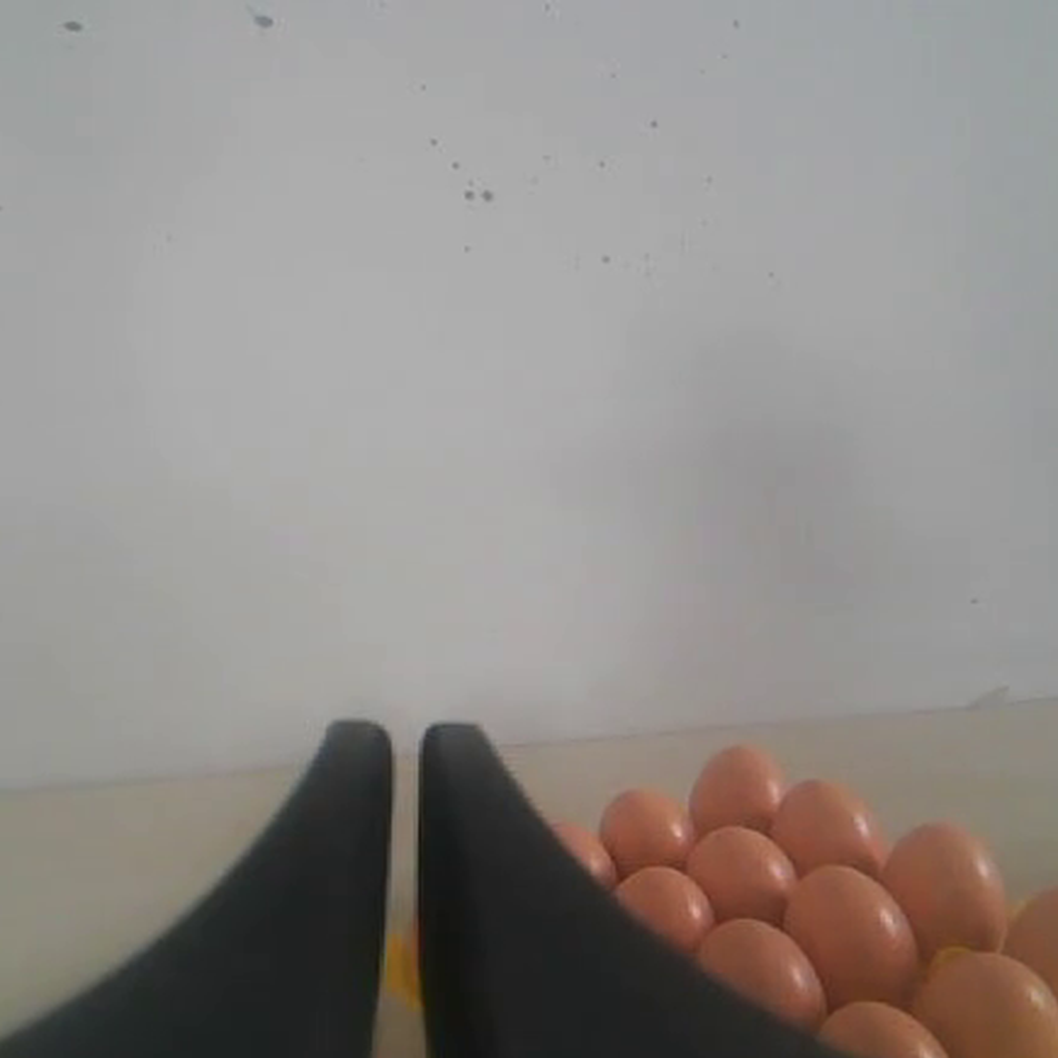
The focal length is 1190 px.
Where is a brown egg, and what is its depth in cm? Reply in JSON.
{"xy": [991, 1010], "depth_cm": 35.1}
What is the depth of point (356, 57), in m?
0.60
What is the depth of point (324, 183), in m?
0.62
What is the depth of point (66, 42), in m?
0.59
